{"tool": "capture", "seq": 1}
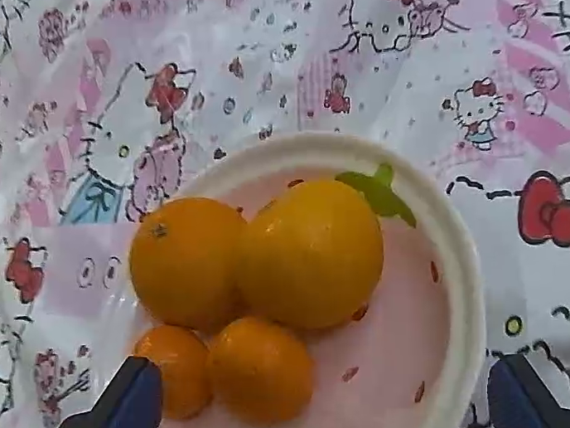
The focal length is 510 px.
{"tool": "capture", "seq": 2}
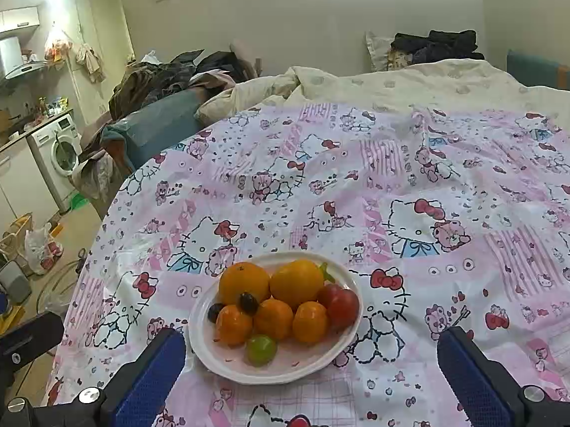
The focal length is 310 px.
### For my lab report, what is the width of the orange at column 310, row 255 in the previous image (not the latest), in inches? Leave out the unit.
2.3

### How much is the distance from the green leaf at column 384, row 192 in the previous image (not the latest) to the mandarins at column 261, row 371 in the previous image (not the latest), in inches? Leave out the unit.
3.6

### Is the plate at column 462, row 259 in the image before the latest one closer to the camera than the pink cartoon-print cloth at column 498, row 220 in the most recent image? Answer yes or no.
yes

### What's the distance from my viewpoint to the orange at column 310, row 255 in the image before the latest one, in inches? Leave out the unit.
7.5

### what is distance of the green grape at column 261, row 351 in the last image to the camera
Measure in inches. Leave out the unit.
11.6

